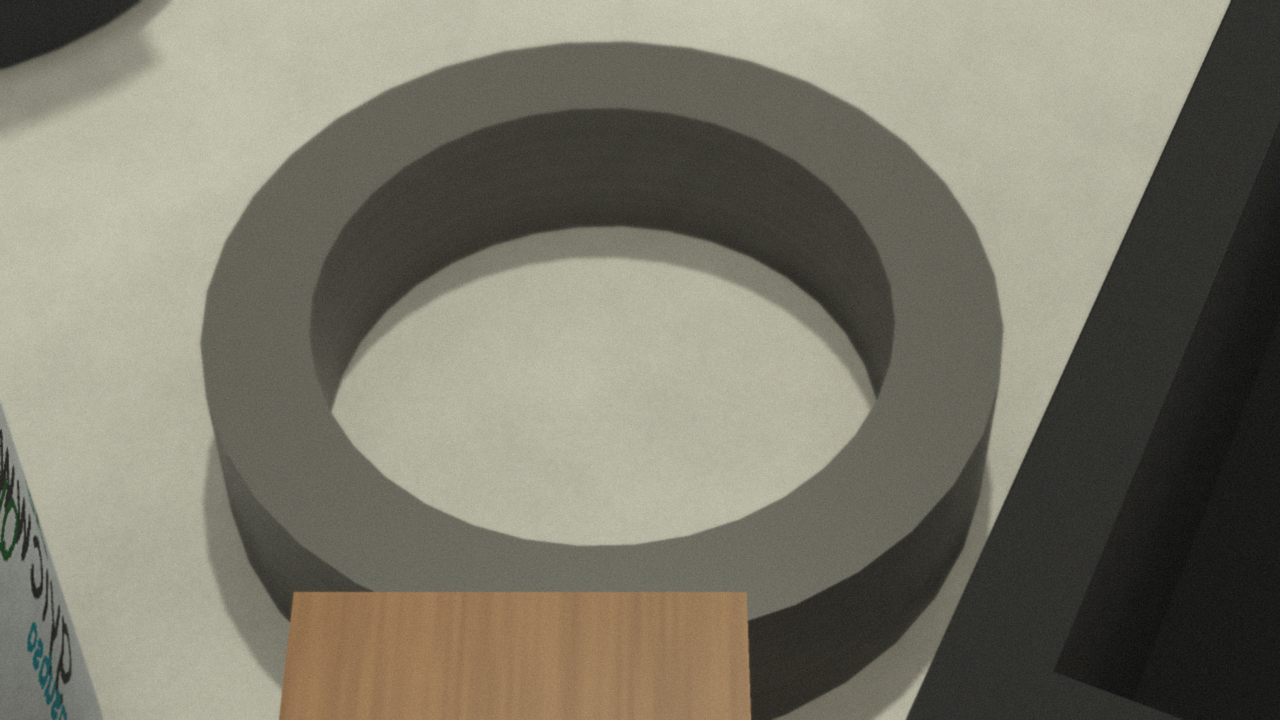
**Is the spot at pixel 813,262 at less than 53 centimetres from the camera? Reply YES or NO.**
YES

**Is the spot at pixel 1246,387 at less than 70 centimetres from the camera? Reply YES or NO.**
YES

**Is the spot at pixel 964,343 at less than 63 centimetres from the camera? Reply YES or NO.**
YES

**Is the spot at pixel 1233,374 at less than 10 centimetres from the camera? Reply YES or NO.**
NO

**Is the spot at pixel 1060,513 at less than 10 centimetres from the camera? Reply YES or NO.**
NO

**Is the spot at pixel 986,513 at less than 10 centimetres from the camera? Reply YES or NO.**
NO

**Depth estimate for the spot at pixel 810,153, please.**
Roughly 32.8 centimetres from the viewpoint.

